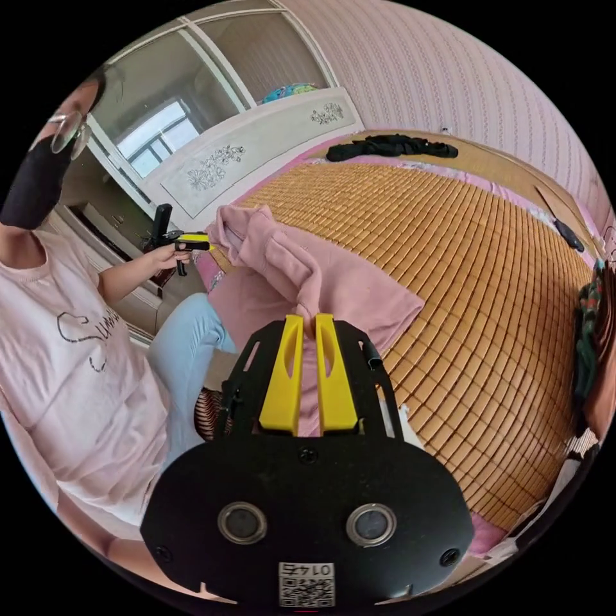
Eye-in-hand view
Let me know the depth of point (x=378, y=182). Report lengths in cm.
54.4 cm
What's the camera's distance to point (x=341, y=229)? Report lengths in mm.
474 mm
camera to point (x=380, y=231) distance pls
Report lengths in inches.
16.5 in
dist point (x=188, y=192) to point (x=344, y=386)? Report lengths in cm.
129.8 cm
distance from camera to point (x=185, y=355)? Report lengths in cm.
41.2 cm
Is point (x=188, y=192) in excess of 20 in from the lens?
yes
